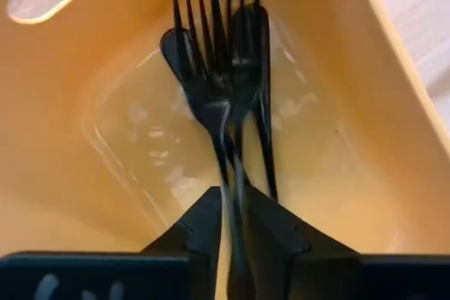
Input: How much left-right adjustment before the fingers are lined up with the yellow bin near [79, 161]?
[A] left by 0.082 m [B] right by 0.082 m
Output: A
Input: How far in front of the tool tip does the yellow bin near [79, 161] sit along the gripper's pointing direction, ignoring sideways offset?
[A] 0.078 m [B] 0.040 m
Output: B
